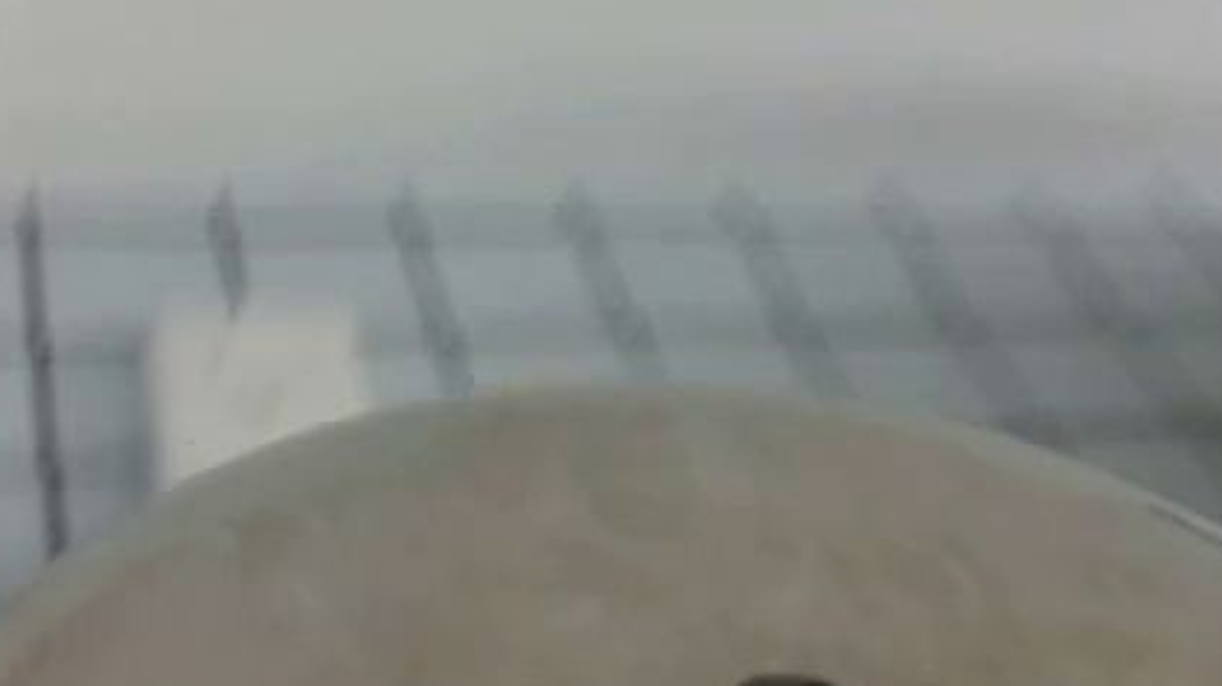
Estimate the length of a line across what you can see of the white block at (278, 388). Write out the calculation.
Real size ≈ 4.5 cm
Edge pixels: (154, 400), (368, 381)
Size in pixels = √((368 − 154)² + (400 − 381)²) = 215 px
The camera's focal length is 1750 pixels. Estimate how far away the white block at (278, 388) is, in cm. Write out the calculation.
Distance from the camera = focal length × real size ÷ size in pixels = 1750 × 4.5 ÷ 215 = 36.6 cm
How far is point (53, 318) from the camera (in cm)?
41.1
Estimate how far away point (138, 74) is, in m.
0.437
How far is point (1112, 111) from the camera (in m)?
0.536
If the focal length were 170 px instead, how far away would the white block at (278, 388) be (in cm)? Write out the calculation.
Distance from the camera = focal length × real size ÷ size in pixels = 170 × 4.5 ÷ 215 = 3.6 cm
